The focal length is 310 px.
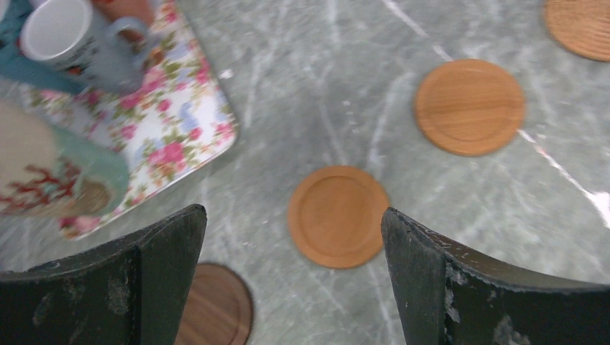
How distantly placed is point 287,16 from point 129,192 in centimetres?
25.4

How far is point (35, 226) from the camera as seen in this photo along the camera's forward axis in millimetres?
342

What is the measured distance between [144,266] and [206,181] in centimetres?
22.4

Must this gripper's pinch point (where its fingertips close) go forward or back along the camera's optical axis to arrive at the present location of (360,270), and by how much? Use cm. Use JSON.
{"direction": "forward", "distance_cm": 11.4}

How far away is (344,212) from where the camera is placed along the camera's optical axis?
27.1 cm

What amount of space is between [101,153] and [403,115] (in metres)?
0.288

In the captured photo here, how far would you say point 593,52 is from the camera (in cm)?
26.1

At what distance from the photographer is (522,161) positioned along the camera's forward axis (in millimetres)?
257

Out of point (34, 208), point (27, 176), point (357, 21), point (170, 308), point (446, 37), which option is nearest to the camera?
point (170, 308)

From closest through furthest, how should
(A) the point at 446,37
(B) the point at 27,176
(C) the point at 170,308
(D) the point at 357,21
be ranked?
(C) the point at 170,308 < (B) the point at 27,176 < (A) the point at 446,37 < (D) the point at 357,21

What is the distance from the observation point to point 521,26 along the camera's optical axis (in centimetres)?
28.3

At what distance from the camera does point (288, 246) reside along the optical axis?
0.280 m

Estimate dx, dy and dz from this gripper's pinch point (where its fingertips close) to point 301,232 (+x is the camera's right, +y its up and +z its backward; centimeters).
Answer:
(0.3, -3.4, -12.5)

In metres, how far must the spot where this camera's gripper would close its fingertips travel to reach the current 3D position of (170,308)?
0.065

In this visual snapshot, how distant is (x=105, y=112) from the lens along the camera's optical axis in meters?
0.353

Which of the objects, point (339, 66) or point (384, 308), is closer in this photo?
point (384, 308)

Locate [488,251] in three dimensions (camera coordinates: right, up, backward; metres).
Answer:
(0.147, -0.062, -0.247)

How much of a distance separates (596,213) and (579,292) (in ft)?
0.889

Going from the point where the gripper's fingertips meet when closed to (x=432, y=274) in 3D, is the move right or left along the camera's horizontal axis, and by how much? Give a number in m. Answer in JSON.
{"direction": "right", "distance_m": 0.043}

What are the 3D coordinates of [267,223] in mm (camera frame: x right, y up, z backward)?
(-34, -45, -289)

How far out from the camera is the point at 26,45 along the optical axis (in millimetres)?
275

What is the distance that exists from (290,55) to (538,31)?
231 mm

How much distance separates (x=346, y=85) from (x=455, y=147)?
0.116 metres

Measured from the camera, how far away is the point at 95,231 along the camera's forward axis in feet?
1.066

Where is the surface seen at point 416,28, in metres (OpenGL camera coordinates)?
(0.110, 0.144, -0.304)

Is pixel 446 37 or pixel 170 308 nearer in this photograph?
pixel 170 308
